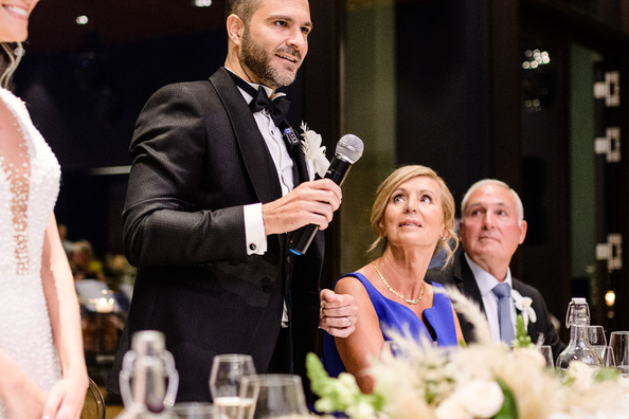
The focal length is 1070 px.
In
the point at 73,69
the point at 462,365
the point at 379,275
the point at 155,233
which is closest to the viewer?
the point at 462,365

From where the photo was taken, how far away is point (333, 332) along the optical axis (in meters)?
2.44

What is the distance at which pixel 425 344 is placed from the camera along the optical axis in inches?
42.5

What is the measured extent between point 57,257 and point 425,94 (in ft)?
10.8

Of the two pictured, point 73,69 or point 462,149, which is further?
point 73,69

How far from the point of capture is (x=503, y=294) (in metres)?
3.47

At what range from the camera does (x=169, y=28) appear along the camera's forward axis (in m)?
6.27

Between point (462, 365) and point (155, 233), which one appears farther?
point (155, 233)

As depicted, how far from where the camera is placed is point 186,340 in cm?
232

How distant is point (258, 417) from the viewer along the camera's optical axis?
1164 millimetres

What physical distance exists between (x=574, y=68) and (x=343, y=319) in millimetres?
4614

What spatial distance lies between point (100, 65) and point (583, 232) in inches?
145

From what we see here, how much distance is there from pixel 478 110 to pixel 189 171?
9.47ft

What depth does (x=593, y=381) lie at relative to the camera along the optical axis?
45.6 inches

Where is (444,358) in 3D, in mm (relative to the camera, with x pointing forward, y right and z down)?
(1062, 126, 146)

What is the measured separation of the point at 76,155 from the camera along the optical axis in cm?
817

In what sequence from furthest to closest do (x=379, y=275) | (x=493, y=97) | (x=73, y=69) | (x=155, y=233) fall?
(x=73, y=69) > (x=493, y=97) > (x=379, y=275) > (x=155, y=233)

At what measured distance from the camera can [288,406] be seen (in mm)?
1173

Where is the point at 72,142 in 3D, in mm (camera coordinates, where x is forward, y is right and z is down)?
(8563, -1956, -544)

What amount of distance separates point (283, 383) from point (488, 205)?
2422mm

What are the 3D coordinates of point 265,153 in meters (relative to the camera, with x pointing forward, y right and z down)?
(2.47, -0.11, -0.13)

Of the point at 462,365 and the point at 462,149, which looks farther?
the point at 462,149

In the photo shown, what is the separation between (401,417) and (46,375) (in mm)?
964
